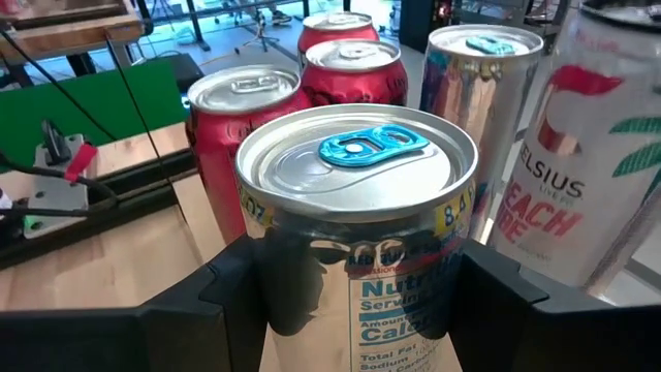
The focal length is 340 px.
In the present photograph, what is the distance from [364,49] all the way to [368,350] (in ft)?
0.547

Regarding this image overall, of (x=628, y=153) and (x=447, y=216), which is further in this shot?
(x=628, y=153)

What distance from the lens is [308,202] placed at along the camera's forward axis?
2.40 inches

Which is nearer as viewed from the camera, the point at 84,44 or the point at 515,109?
the point at 515,109

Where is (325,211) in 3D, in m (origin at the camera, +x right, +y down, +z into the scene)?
(0.000, 0.005, 0.060)

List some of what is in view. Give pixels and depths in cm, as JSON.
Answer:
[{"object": "tall white can", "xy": [578, 155], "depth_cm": 11.9}]

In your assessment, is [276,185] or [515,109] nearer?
[276,185]

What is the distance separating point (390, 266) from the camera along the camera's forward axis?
65 mm

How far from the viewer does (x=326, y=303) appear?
69 mm

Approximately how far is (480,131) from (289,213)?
13.4 cm

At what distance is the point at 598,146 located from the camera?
0.113 m

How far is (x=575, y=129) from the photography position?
11.6cm

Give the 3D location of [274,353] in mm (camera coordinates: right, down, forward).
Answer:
(-29, 93, 181)

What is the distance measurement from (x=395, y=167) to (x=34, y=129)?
1302 mm

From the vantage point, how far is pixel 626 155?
0.109 m

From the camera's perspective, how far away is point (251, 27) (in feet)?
12.274

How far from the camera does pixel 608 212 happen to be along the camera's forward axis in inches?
4.81

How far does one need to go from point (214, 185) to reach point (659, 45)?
0.549 ft
